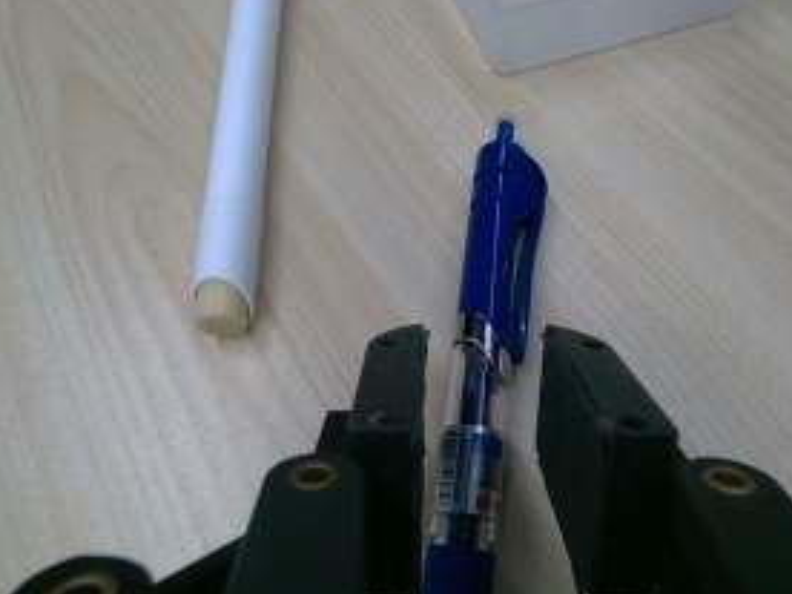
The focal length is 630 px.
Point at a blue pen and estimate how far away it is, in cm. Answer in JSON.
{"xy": [509, 179], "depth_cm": 13.4}
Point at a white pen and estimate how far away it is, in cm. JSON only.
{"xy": [231, 231], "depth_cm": 13.1}
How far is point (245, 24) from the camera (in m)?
0.160
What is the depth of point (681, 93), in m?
0.156
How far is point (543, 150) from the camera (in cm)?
15.0
